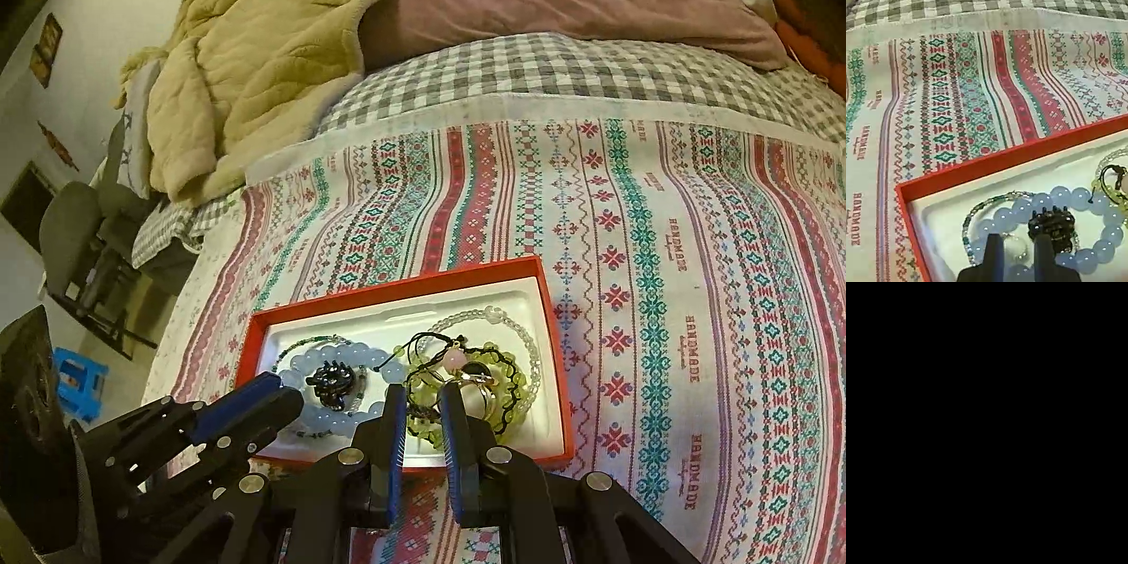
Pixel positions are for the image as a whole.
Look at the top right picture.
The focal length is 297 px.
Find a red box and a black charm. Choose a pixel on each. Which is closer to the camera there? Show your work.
Red box: pixel (1030, 150), depth ≈ 16.9 cm
Black charm: pixel (1051, 223), depth ≈ 14.3 cm
Comparison: 14.3 < 16.9
Closer to the camera: black charm
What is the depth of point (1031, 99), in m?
0.270
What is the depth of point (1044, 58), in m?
0.324
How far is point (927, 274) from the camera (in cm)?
11.6
